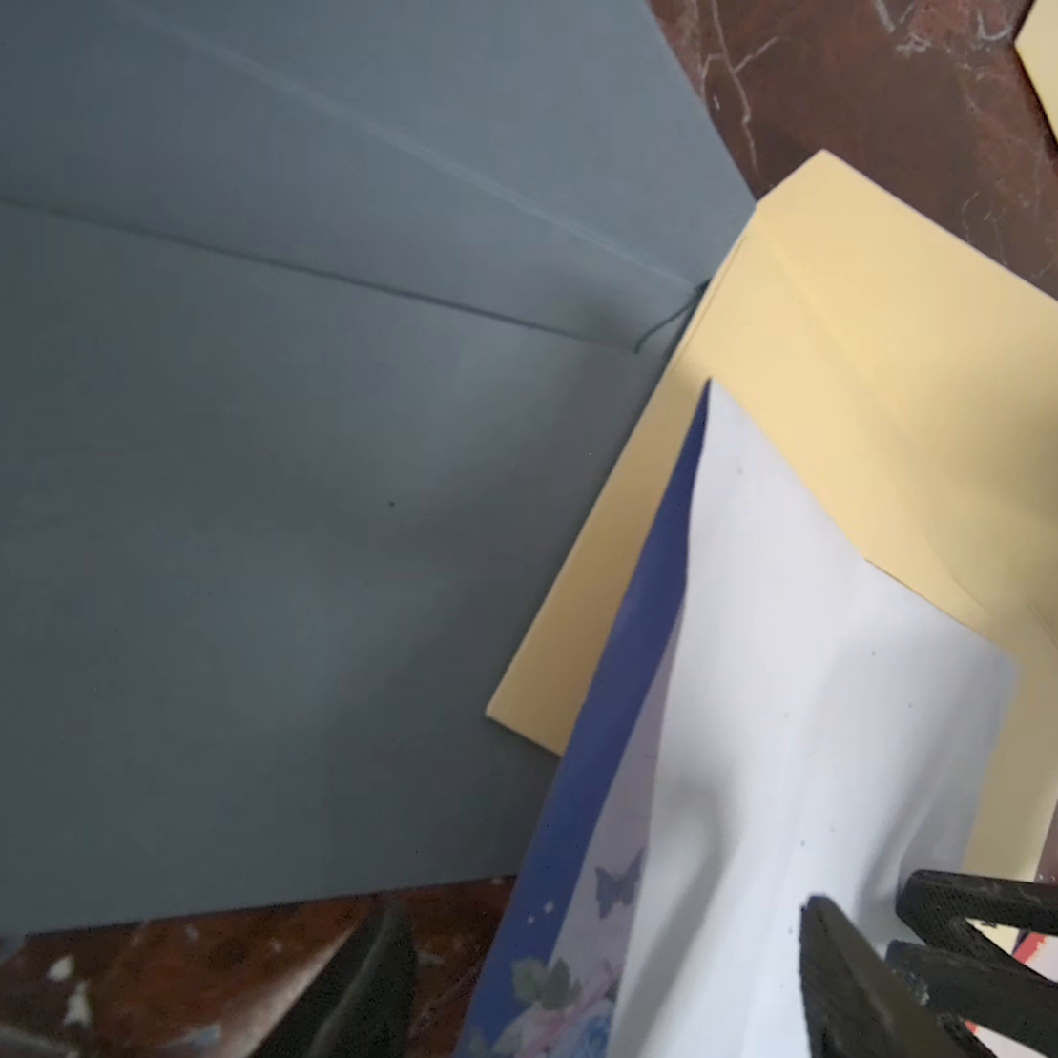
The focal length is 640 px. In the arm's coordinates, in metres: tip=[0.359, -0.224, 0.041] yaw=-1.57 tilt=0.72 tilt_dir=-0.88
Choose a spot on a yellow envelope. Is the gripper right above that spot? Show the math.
Yellow envelope: pixel (978, 431)
Going straight down, the gripper lands at: (526, 857)
Error right in the image ~ 0.131 m
Error up in the image ~ 0.082 m
Image right, in the arm's axes = (cos(yaw), sin(yaw)) = (cos(-1.57), sin(-1.57)) = (0.001, -1.000)
Image up, in the arm's axes = (-sin(yaw), cos(yaw)) = (1.000, 0.001)
Move = error right * image right + error up * image up = 0.131 * (0.001, -1.000) + 0.082 * (1.000, 0.001) = (0.082, -0.131) m
New position = tip + move = (0.359, -0.224) + (0.082, -0.131) = (0.441, -0.355) m
Distance to move = sqrt(0.082**2 + (-0.131)**2) = 0.155 m
Lined up (within 0.02 m)? 0.155 >= 0.02, so no
